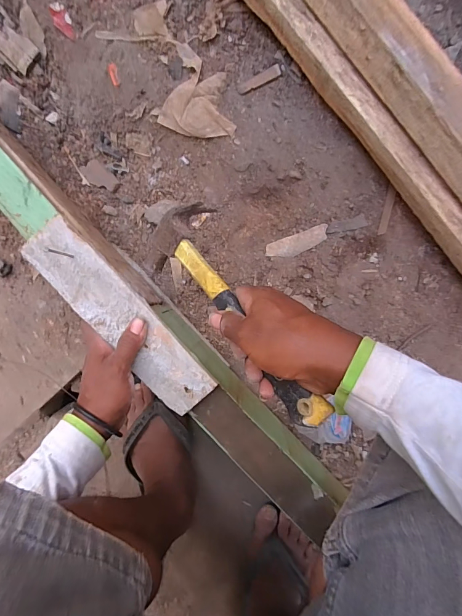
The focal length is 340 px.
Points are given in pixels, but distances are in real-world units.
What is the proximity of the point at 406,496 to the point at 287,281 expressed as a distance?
315 mm

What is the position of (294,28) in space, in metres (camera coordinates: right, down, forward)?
(0.071, -0.314, 0.387)

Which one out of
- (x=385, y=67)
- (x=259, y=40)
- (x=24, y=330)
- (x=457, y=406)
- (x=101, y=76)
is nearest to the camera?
(x=457, y=406)

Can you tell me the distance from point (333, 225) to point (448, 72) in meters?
0.198

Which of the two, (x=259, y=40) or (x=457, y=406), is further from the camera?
(x=259, y=40)

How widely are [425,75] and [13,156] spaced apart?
468 mm

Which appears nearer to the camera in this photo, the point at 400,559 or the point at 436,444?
the point at 436,444

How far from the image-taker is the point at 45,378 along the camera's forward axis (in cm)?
56.4

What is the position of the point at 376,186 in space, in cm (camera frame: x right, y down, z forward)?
(19.6, -16.4, 46.4)

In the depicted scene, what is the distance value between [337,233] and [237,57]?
265 mm

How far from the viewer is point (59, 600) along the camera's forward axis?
17.7 cm

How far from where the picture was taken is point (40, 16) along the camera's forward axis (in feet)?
1.617

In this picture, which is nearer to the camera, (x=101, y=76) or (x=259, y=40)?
(x=259, y=40)

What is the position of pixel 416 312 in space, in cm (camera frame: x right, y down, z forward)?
(26.2, 0.6, 48.5)

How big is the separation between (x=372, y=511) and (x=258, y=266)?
0.334 metres

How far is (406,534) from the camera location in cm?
24.8

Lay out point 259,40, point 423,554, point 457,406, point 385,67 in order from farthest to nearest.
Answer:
1. point 259,40
2. point 385,67
3. point 423,554
4. point 457,406

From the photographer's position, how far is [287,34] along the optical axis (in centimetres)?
40.1

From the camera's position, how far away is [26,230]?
41.4 centimetres

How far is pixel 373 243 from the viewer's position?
48.3 cm

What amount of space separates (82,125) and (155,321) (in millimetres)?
350

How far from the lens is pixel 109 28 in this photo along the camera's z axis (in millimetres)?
468

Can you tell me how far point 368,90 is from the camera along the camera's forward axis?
38.9 centimetres
